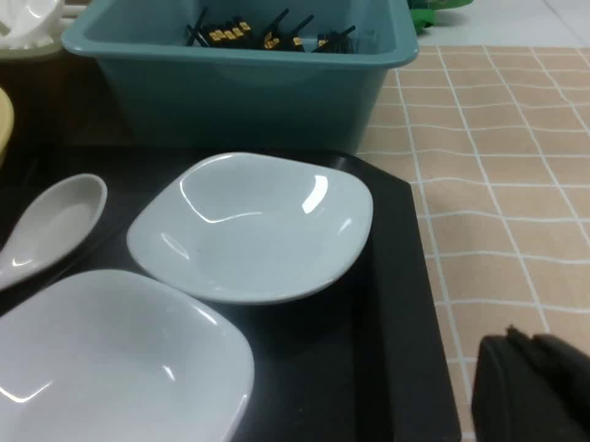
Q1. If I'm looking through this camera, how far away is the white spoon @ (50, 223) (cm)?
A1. roughly 35.2 cm

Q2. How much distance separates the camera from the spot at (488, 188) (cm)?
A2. roughly 39.4 cm

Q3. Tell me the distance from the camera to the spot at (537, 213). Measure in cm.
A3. roughly 37.5 cm

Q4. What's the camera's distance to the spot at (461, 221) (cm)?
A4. roughly 36.7 cm

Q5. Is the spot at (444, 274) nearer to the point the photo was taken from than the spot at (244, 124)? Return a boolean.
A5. true

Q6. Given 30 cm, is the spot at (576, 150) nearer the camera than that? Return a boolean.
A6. false

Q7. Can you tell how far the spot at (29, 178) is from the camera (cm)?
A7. roughly 41.0 cm

